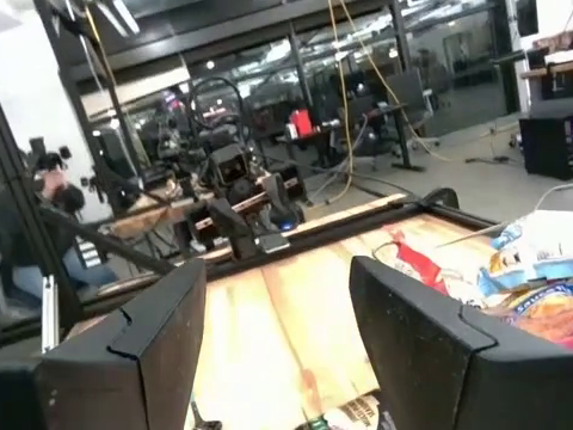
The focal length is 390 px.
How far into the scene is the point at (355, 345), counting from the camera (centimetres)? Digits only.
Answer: 45.6
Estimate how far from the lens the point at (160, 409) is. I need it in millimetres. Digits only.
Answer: 67
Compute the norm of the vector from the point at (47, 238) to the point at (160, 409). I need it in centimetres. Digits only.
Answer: 77.7
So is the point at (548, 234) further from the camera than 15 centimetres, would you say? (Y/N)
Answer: Y
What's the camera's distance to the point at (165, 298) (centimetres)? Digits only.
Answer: 7.8
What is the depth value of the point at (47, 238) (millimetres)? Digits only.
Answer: 708
